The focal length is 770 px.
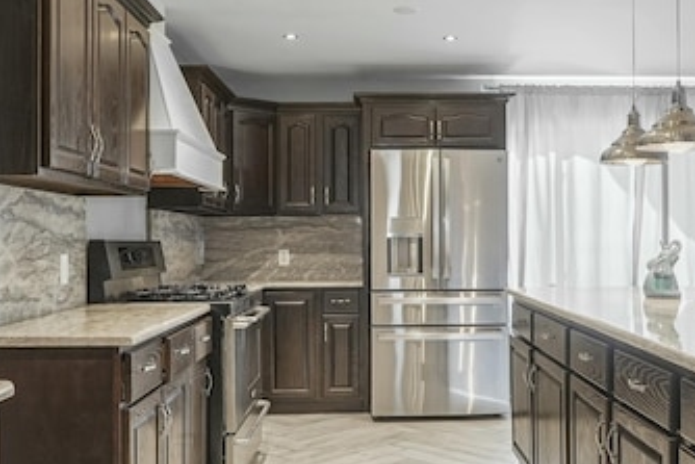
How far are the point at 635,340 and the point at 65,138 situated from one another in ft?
6.15

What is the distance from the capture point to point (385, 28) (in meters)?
4.73

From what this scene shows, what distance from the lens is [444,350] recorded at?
5294mm

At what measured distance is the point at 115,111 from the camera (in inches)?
121

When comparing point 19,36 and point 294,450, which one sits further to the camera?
point 294,450

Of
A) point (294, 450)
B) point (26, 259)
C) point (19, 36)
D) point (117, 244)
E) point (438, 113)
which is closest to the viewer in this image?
point (19, 36)

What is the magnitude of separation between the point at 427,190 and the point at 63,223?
2.68 metres

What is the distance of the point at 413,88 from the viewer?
6183mm

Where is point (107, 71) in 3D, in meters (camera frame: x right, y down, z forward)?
(-0.91, -0.61, 3.01)

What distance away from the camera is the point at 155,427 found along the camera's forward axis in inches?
108

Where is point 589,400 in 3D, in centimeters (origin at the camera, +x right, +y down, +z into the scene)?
(81, 56, 252)

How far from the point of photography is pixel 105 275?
359cm

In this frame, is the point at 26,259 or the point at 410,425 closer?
the point at 26,259

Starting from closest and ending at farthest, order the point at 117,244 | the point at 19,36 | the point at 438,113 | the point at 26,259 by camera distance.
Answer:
the point at 19,36 < the point at 26,259 < the point at 117,244 < the point at 438,113

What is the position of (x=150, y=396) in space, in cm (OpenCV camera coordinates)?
(-67, 57, 269)

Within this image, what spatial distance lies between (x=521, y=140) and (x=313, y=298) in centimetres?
209

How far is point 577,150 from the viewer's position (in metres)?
6.05

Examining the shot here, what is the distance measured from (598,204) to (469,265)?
1425mm

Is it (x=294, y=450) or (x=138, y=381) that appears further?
(x=294, y=450)

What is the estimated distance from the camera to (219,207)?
17.7 feet

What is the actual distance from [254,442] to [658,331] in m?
2.62

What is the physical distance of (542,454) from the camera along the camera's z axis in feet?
10.7

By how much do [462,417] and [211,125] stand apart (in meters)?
2.62
